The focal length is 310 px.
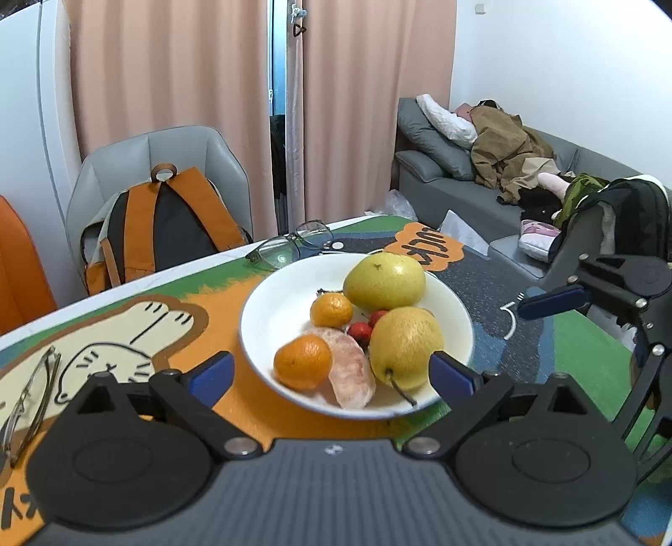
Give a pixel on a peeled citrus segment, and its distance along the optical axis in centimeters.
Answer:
(351, 370), 22.3 centimeters

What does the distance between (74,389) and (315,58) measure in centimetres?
161.4

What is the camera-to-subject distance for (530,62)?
1.473 meters

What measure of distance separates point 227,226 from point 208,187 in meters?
0.102

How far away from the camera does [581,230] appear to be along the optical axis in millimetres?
693

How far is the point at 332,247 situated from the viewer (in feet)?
1.465

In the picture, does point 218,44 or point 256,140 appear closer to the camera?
point 218,44

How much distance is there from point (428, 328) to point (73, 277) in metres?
0.955

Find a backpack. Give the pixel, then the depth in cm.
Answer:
(164, 223), 56.5 cm

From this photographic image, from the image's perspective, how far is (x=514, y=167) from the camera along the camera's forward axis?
164.3 centimetres

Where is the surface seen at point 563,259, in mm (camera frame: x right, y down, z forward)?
(718, -64, 775)

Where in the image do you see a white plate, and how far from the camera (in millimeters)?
[269, 303], 291 millimeters

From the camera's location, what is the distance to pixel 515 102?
173.7 centimetres

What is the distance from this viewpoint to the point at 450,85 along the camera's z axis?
2.025 metres

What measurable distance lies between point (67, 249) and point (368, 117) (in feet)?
5.410

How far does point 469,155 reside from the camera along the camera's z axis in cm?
180.7

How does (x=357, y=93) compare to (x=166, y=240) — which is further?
(x=357, y=93)

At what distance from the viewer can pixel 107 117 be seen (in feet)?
2.939

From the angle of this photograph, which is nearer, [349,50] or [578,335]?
[578,335]

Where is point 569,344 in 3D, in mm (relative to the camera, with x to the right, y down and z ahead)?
(274, 74, 279)
